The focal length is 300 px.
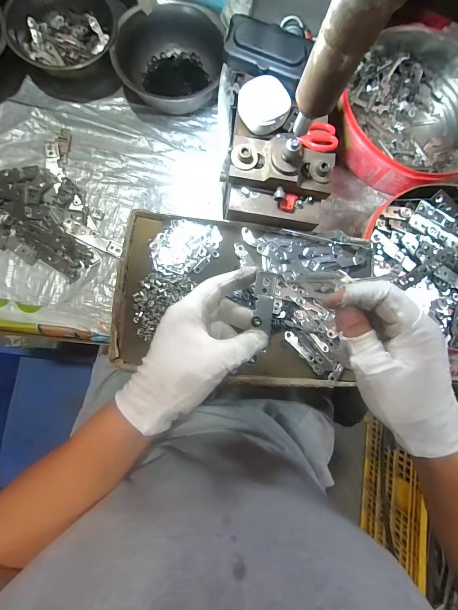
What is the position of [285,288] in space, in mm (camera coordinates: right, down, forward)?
(70, -21, 371)

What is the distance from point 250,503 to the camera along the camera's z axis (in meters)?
0.258

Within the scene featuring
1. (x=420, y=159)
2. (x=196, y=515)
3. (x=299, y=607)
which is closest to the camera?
(x=299, y=607)

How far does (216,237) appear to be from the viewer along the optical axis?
0.370 m

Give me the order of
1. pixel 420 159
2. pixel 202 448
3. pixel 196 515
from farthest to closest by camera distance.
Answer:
1. pixel 420 159
2. pixel 202 448
3. pixel 196 515

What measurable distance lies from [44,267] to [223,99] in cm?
33.8

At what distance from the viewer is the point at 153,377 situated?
0.752 feet

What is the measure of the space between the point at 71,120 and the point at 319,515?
1.893 ft

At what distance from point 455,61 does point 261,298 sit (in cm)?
56.2

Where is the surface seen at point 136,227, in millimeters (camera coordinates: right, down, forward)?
(-112, -95, 361)

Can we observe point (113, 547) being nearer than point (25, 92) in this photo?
Yes

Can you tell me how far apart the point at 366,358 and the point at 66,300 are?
38.2 centimetres

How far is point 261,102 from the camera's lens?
0.330 meters

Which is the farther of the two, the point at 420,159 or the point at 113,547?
the point at 420,159

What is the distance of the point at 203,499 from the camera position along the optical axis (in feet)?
0.843

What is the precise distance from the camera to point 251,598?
192 millimetres

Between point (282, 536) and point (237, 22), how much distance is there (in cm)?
51.9

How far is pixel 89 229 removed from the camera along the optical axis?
16.44 inches

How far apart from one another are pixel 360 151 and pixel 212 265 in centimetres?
29.5

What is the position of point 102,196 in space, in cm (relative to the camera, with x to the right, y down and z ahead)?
(-18.5, -16.0, 43.5)

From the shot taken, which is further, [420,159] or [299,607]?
[420,159]

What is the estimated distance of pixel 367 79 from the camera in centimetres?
48.5

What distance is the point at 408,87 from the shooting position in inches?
19.42
